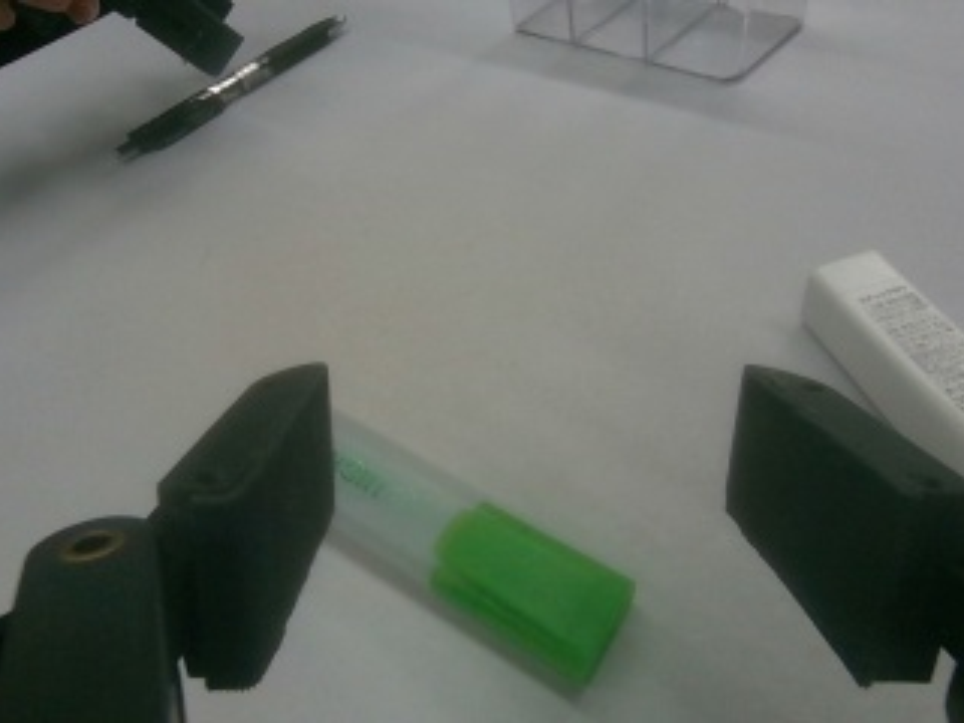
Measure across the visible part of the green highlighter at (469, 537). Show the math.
Real span ≈ 2.3 cm
Edges: (438, 593), (488, 504)
Span in pixels = √((488 − 438)² + (593 − 504)²) = 102 px
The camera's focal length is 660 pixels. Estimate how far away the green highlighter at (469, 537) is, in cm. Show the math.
Distance = focal length × real span / span in pixels = 660 × 2.3 / 102 = 14.9 cm
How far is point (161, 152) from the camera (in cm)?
32.9
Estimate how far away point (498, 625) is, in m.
0.14
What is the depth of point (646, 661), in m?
0.14
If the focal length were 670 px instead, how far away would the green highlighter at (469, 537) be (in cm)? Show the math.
Distance = focal length × real span / span in pixels = 670 × 2.3 / 102 = 15.1 cm
